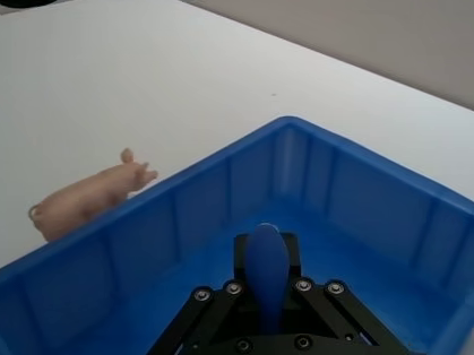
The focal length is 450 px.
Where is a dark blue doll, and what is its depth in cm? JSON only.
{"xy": [267, 267], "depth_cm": 14.8}
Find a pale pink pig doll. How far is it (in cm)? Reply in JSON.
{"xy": [89, 195], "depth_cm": 30.3}
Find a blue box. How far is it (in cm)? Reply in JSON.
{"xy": [405, 188], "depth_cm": 28.3}
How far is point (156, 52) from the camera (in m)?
0.600
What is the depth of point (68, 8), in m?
0.716
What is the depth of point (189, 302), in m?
0.139
